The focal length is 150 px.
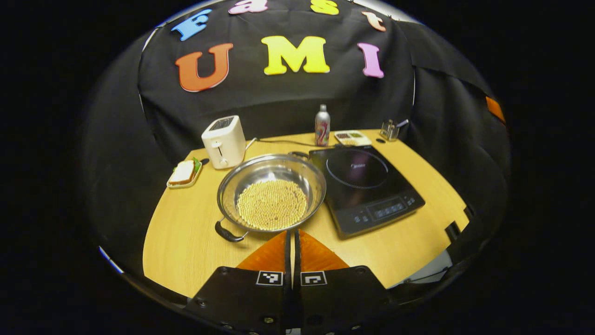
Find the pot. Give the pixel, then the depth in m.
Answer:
(271,193), 0.397 m

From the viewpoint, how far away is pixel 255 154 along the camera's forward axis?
1.958ft

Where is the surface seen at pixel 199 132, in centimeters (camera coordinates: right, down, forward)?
(-52.0, -22.9, 65.5)

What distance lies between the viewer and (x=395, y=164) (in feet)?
1.575

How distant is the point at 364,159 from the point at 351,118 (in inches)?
19.20

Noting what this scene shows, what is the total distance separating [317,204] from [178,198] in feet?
1.539

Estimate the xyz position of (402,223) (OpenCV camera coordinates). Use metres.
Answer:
(0.263, 0.149, 0.277)

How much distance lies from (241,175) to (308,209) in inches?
8.61

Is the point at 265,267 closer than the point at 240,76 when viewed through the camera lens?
Yes

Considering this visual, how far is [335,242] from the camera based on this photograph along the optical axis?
27.0 centimetres

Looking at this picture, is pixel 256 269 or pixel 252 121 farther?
pixel 252 121

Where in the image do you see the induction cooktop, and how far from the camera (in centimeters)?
(366, 187), 34.4 centimeters

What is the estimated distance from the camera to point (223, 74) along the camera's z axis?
1.652 feet

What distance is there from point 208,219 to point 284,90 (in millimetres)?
689

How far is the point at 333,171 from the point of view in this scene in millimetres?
403

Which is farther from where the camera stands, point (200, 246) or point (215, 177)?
point (215, 177)

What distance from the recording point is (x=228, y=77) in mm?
524

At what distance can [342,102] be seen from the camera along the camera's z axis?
0.719 m

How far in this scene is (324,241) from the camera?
10.82 inches
